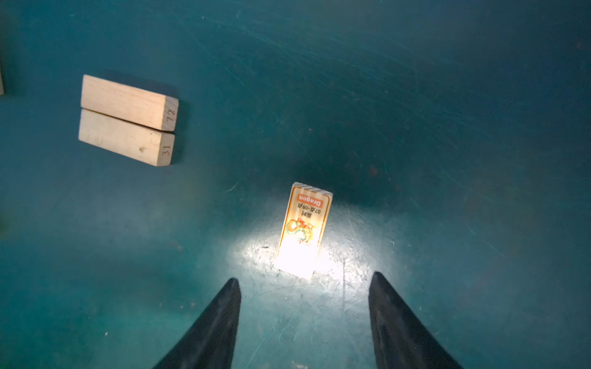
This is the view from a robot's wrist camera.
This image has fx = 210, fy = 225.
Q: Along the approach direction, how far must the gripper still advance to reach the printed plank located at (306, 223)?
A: 5.3 centimeters
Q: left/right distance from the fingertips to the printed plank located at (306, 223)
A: right: 0.8 centimeters
